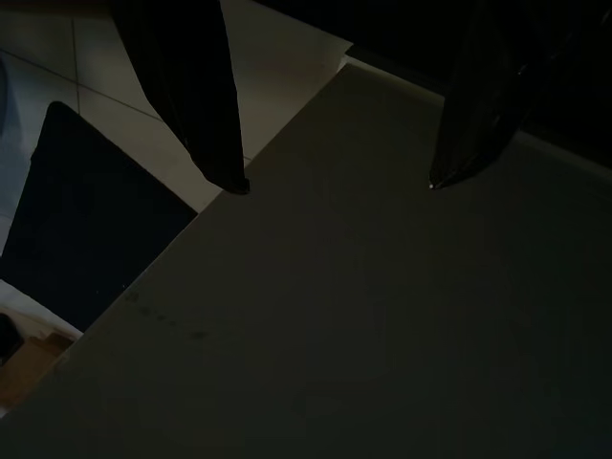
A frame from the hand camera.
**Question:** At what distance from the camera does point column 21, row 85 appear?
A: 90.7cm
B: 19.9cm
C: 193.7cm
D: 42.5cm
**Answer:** A

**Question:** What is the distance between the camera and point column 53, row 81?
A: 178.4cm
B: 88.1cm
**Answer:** B

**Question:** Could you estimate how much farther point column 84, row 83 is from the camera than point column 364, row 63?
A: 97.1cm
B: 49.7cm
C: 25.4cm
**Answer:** C

